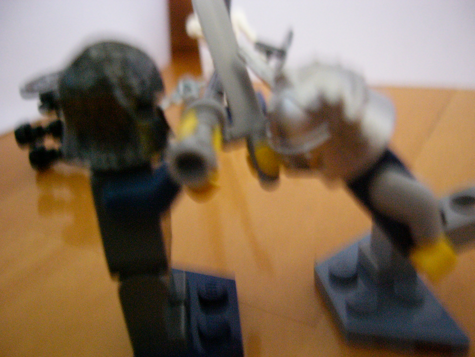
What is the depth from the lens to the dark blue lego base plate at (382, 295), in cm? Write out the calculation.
Edge pixels: (365, 236), (460, 353)
Real span across the line of sight ~ 2.6 cm
Apparent span = sqrt((460 - 365)**2 + (353 - 236)**2) = 151 px
Focal length ~ 480 px
Depth = focal length * real span / apparent span = 480 * 2.6 / 151 = 8.3 cm
